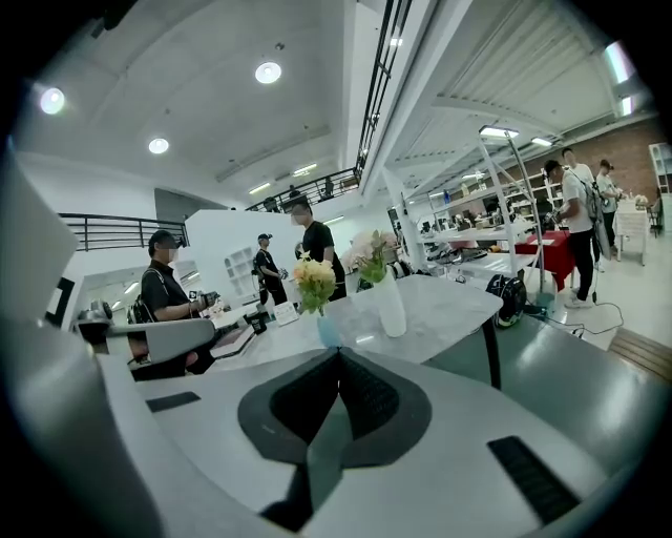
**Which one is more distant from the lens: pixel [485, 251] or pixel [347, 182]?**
Pixel [347, 182].

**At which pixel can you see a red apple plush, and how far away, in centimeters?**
I can't spot any red apple plush.

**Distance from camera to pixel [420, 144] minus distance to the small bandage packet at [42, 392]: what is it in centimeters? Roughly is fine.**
I can't answer that: there isn't a small bandage packet in the photo.

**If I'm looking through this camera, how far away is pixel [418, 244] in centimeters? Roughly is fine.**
287 cm.

